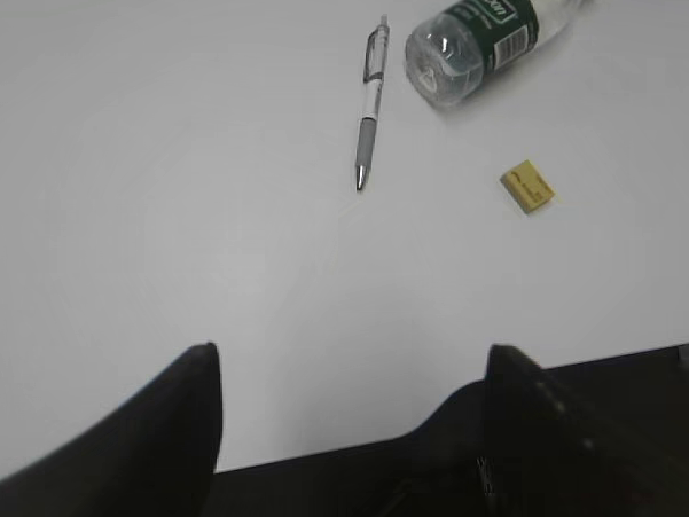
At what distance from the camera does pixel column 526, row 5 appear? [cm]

38.7 cm

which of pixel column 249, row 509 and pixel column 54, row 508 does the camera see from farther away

Pixel column 249, row 509

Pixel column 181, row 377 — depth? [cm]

10.1 cm

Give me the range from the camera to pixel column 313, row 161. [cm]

40.4 cm

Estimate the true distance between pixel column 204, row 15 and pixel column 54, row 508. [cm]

43.4 cm

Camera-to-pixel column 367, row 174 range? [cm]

40.2 cm

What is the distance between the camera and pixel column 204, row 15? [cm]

43.3 cm

